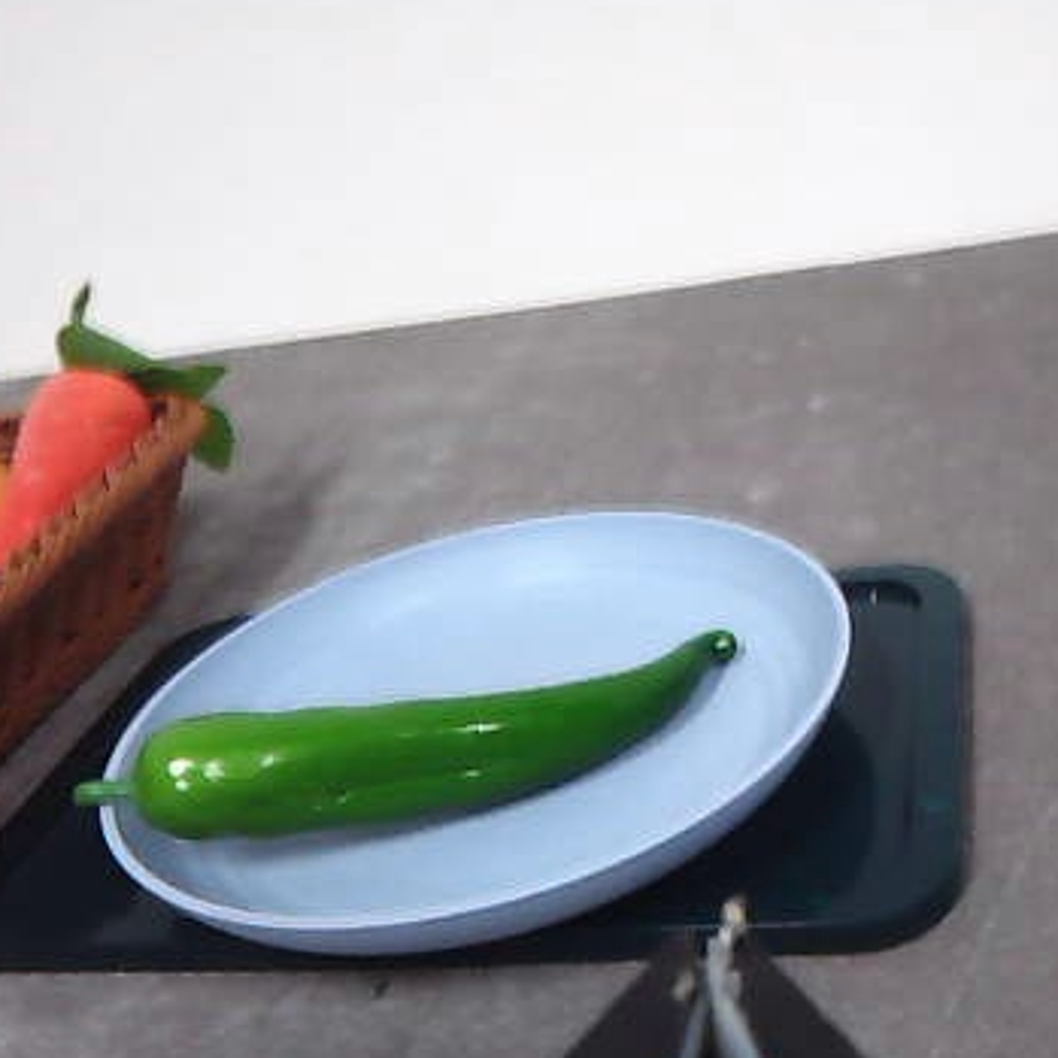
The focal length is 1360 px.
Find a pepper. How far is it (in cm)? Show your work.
Position in the image: (244, 771)
Opposite edges: (84, 803), (679, 705)
Size in the image = sqrt((679 - 84)**2 + (803 - 705)**2) = 603 px
True size ~ 15.0 cm
Depth = focal length * true size / size in the image = 1360 * 15.0 / 603 = 33.8 cm
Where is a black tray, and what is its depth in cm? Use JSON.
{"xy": [850, 862], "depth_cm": 31.6}
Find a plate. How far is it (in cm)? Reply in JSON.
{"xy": [547, 601], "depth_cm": 43.8}
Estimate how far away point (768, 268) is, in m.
0.728
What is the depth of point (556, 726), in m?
0.346
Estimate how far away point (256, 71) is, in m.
0.703
